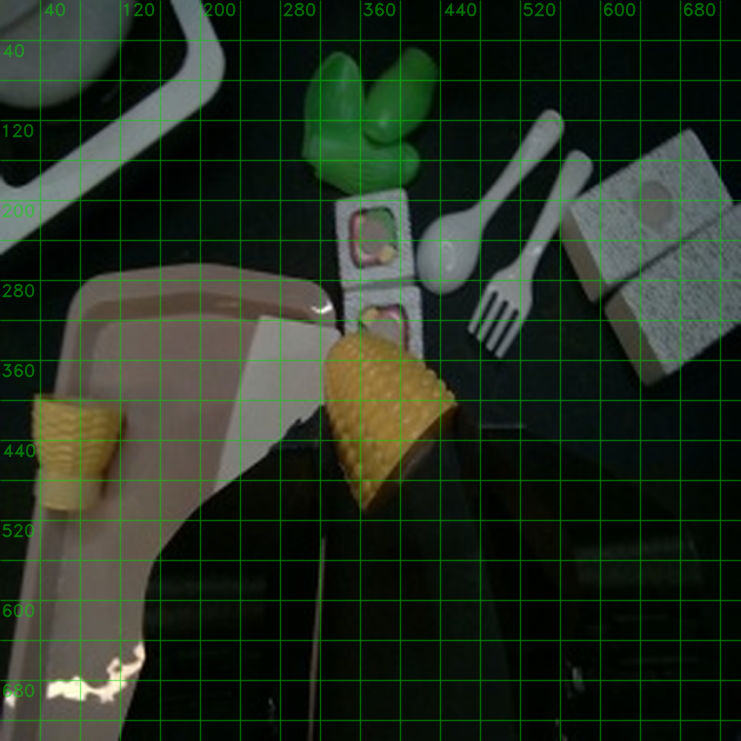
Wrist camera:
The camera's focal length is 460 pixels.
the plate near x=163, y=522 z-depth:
22.5 cm.
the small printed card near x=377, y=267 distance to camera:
21.8 cm.
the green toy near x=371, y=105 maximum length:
5.3 cm.
